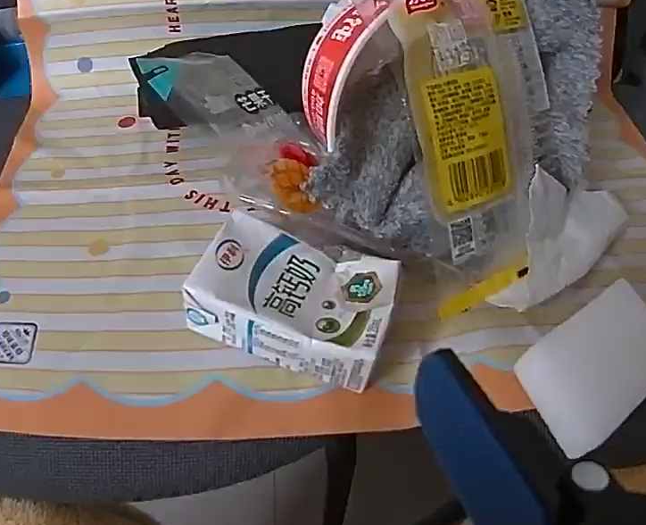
[request] Is pixel (617,375) less than 40 cm away from where the picture was taken?
[reply] Yes
[request] How far are pixel (175,481) and pixel (617,375) from each other, in centimetres? Roughly is fine.
[reply] 25 cm
[request] Is pixel (476,150) at less than 45 cm from the camera?
[reply] Yes
[request] Is pixel (477,462) in front of pixel (175,481), as seen from the camera?
[reply] Yes
[request] Give the depth of pixel (260,364) relative to the camera. (Unit: centimetres) Roughly is fine.
[reply] 30 cm
